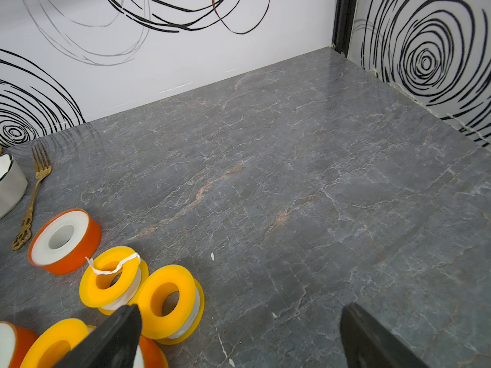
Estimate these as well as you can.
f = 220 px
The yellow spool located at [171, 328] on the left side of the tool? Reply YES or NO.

YES

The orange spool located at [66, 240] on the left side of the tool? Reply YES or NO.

YES

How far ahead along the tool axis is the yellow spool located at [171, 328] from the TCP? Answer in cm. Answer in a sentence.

Along the gripper's pointing direction, the yellow spool located at [171, 328] lies ahead of the fingertips by 5.2 cm.

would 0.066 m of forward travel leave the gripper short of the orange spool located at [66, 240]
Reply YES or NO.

YES

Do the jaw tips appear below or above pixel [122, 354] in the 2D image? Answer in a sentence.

The jaw tips appear above pixel [122, 354] in the 2D image.

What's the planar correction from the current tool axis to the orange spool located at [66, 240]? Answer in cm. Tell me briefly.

Move 22.0 cm to the left and 9.4 cm down.

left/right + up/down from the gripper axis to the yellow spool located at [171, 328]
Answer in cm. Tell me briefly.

Move 5.6 cm to the left and 8.9 cm down.

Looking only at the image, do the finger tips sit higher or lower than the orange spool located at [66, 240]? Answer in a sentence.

The finger tips are lower in the image.

